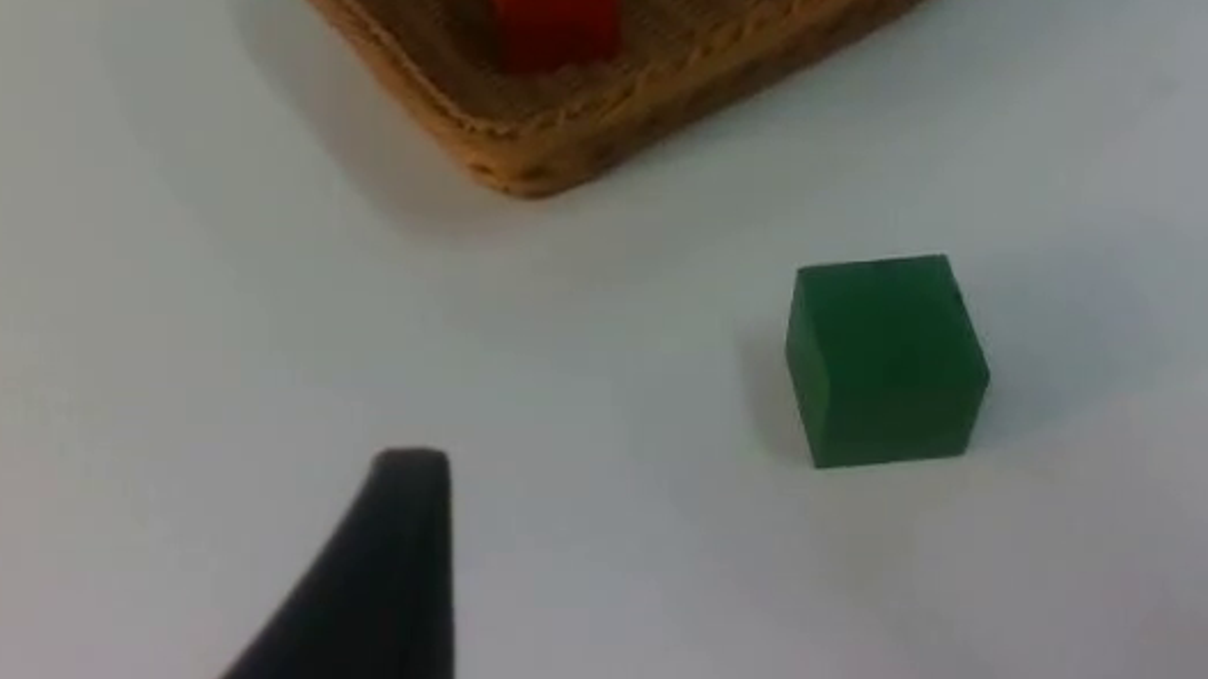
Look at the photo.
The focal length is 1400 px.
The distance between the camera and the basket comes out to 50.2 cm.
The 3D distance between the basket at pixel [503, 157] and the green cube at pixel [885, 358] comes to 14.8 cm.
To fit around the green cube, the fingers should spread 6.5 cm.
